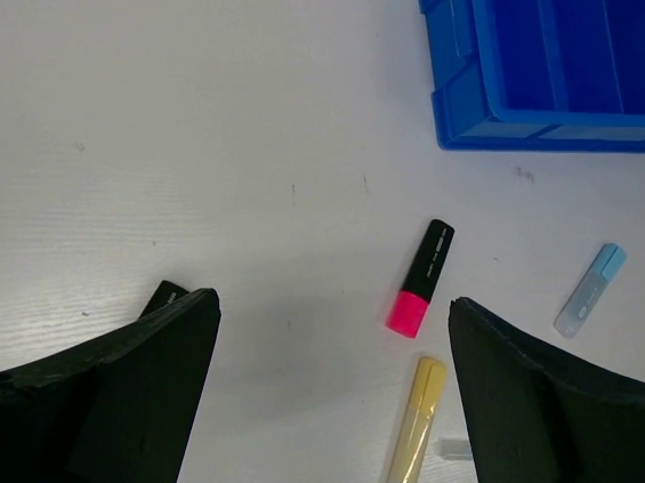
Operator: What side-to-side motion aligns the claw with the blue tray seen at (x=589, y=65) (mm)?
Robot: Just about 244 millimeters right.
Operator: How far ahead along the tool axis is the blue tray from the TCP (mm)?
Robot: Looks like 349 millimeters.
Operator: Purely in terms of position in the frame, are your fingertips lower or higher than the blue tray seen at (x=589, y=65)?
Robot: In the frame, the fingertips appear lower than the blue tray seen at (x=589, y=65).
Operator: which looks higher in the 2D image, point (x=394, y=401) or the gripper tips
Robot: The gripper tips are higher in the 2D image.
